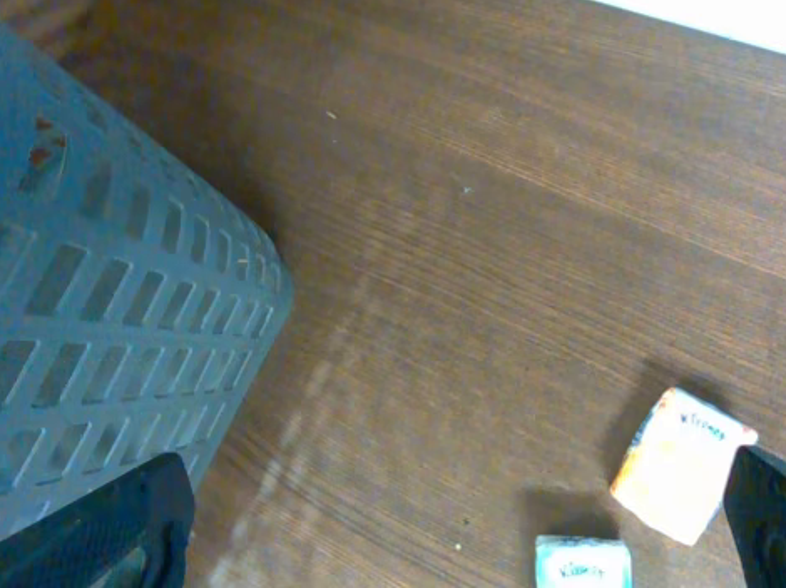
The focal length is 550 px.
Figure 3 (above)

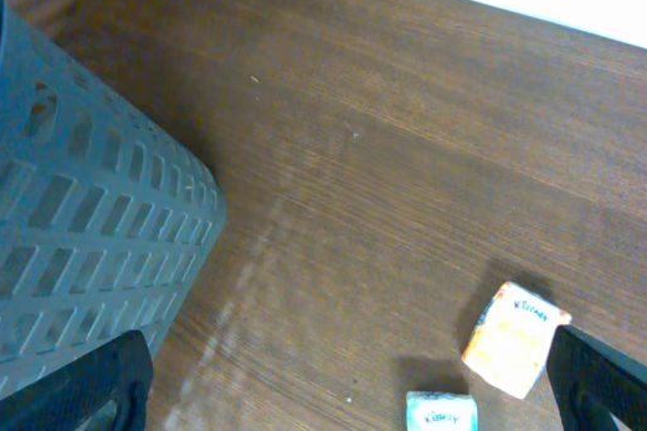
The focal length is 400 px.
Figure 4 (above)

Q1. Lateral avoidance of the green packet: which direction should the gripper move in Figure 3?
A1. left

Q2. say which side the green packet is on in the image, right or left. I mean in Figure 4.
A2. right

